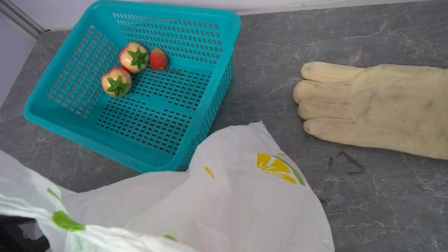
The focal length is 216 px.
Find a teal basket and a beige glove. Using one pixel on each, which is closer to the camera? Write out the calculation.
Teal basket: pixel (154, 9), depth: about 38.5 cm
Beige glove: pixel (405, 110), depth: about 31.7 cm
Comparison: 31.7 < 38.5
Answer: beige glove
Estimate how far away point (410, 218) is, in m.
0.28
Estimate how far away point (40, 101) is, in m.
0.40
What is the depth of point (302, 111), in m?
0.35
